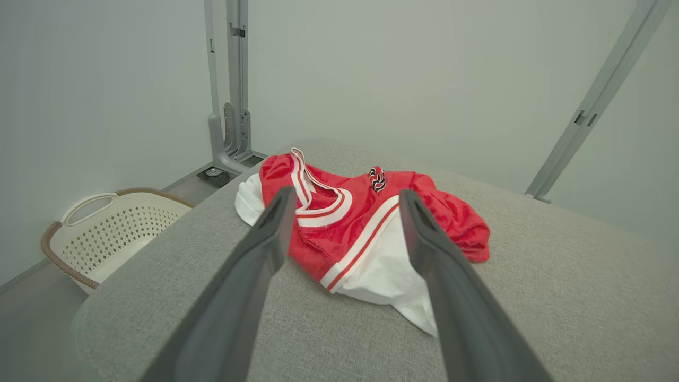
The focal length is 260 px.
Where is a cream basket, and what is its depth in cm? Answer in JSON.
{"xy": [106, 234], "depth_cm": 55.7}
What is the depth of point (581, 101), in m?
0.578
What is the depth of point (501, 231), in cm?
33.4
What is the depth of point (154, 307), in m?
0.209
